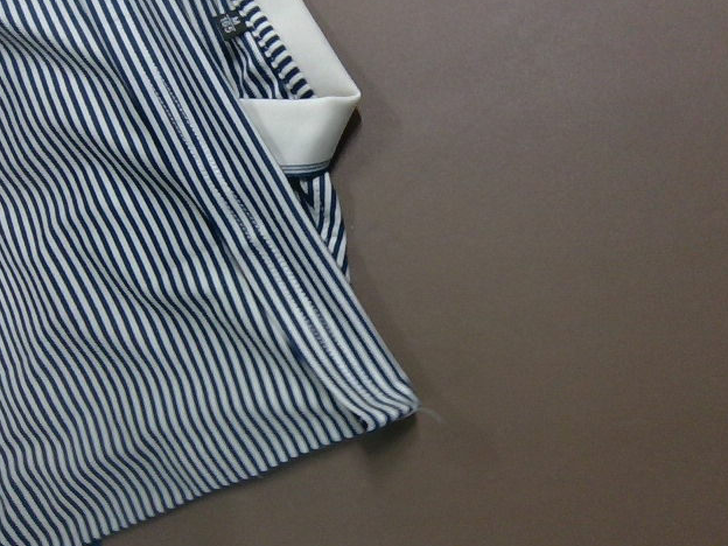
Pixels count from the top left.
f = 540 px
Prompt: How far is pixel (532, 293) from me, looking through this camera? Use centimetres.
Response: about 26.6 cm

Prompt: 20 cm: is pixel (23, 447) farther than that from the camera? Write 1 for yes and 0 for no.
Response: 1

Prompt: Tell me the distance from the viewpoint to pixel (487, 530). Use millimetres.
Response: about 271 mm

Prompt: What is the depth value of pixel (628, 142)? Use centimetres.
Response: about 25.7 cm

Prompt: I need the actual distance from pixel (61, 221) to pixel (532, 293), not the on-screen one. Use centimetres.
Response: about 26.4 cm

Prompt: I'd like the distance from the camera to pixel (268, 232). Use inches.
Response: about 11.0 in

